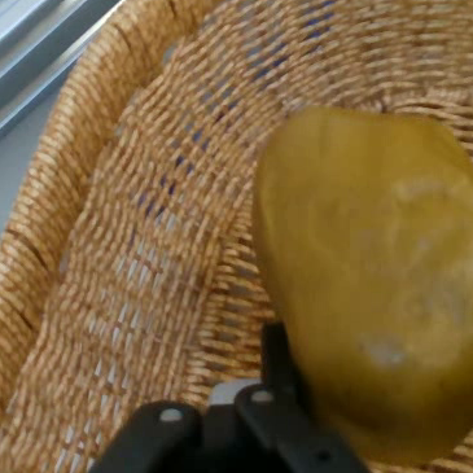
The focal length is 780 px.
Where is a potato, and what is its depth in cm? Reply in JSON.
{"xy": [377, 232], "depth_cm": 15.4}
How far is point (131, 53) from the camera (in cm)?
24.0
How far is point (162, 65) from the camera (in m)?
0.255
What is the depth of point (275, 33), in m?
0.279
